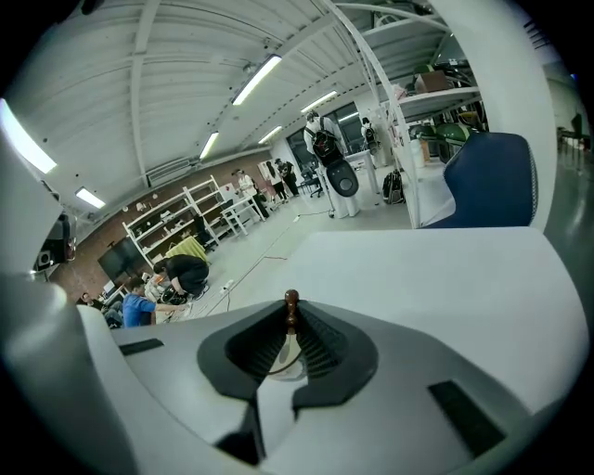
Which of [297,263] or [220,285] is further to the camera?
[220,285]

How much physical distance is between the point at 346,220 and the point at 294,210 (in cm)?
178.0

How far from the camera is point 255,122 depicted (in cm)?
376.8

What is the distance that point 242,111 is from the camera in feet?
9.38

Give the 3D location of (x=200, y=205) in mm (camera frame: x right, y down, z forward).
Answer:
(-3216, -960, 4159)

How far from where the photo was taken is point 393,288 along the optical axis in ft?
0.63

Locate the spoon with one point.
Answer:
(290,307)

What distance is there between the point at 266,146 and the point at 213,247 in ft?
14.23

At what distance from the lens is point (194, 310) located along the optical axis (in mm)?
1470

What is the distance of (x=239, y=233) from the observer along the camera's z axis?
3900 millimetres

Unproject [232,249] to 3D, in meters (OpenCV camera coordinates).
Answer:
(-1.406, 0.338, 2.970)

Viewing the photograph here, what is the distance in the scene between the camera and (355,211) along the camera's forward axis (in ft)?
6.26

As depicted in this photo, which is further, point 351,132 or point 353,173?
point 351,132

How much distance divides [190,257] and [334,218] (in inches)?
87.26

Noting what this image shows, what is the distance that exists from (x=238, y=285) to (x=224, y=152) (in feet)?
17.09

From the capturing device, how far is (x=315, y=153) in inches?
65.33

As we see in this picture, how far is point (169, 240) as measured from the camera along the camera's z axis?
11.083ft
